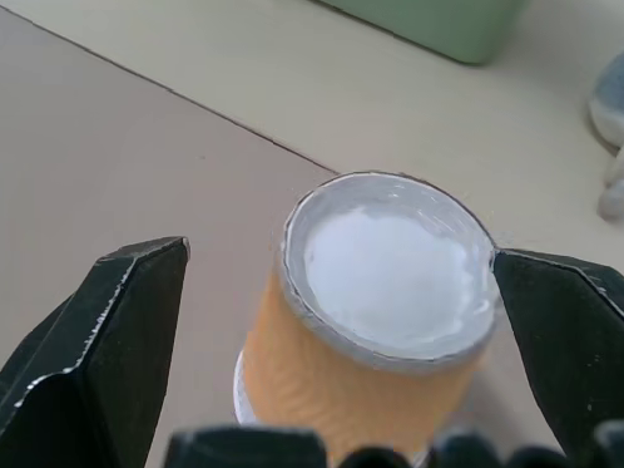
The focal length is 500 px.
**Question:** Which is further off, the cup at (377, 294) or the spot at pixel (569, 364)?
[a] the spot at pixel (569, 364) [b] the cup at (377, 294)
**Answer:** b

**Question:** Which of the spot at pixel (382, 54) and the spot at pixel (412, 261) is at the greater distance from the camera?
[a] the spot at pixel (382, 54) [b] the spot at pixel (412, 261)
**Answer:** a

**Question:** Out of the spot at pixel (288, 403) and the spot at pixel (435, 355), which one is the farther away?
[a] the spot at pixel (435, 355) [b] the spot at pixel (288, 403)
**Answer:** b

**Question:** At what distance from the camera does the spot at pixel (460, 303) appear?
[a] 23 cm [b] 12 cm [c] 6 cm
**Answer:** b

